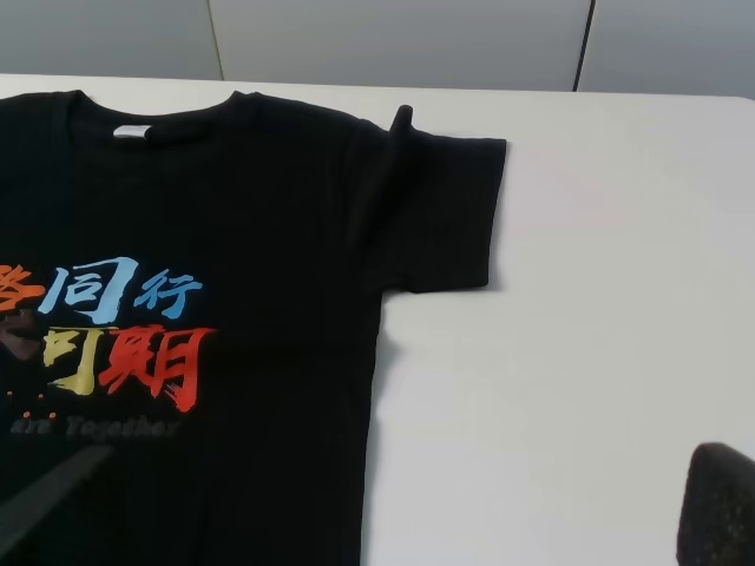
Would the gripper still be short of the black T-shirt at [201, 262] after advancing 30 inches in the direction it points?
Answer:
Nope.
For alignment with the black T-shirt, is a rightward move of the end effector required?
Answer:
Nope.
